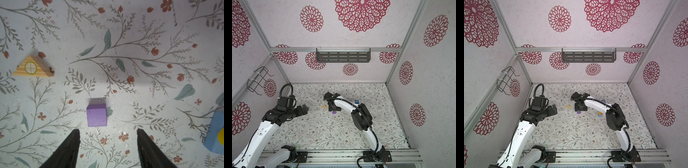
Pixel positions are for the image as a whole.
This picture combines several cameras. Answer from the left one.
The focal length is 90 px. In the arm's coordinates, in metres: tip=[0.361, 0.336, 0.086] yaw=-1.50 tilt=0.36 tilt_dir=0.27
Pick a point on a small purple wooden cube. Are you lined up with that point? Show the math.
Small purple wooden cube: at (97, 115)
Going straight down, the gripper lands at: (110, 108)
Offset right in the picture: about -0.019 m
Offset up in the picture: about -0.006 m
Picture right, in the arm's axes = (cos(yaw), sin(yaw)) = (cos(-1.50), sin(-1.50)) = (0.071, -0.997)
Picture up, in the arm's axes = (-sin(yaw), cos(yaw)) = (0.997, 0.071)
Move = offset right * picture right + offset up * picture up = -0.019 * (0.071, -0.997) + (-0.006) * (0.997, 0.071) = (-0.007, 0.019) m
Goal = tip + move = (0.361, 0.336) + (-0.007, 0.019) = (0.354, 0.355) m
Distance to move = sqrt((-0.007)^2 + 0.019^2) = 0.02025 m
Lined up (within 0.02 m)? 0.02025 >= 0.02, so no
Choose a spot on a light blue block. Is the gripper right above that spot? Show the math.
Light blue block: at (213, 133)
Going straight down, the gripper lands at: (110, 108)
Offset right in the picture: about 0.166 m
Offset up in the picture: about -0.035 m
Picture right, in the arm's axes = (cos(yaw), sin(yaw)) = (cos(-1.50), sin(-1.50)) = (0.071, -0.997)
Picture up, in the arm's axes = (-sin(yaw), cos(yaw)) = (0.997, 0.071)
Move = offset right * picture right + offset up * picture up = 0.166 * (0.071, -0.997) + (-0.035) * (0.997, 0.071) = (-0.023, -0.168) m
Goal = tip + move = (0.361, 0.336) + (-0.023, -0.168) = (0.338, 0.168) m
Distance to move = sqrt((-0.023)^2 + (-0.168)^2) = 0.170 m
Lined up (within 0.02 m)? 0.170 >= 0.02, so no
